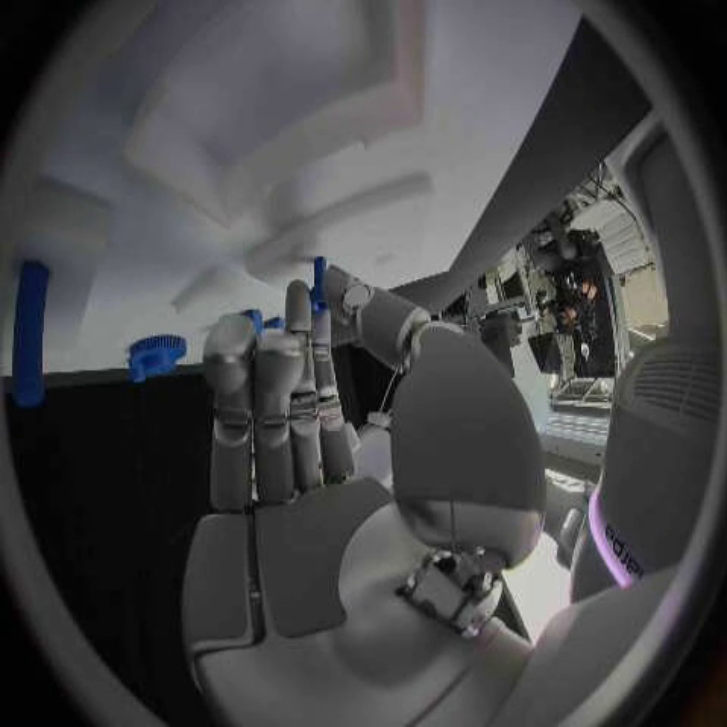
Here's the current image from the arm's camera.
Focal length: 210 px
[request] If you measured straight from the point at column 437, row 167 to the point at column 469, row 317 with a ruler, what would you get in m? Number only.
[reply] 1.207
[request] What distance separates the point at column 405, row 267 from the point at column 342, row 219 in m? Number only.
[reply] 0.113
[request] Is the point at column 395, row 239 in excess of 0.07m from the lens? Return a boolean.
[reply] true
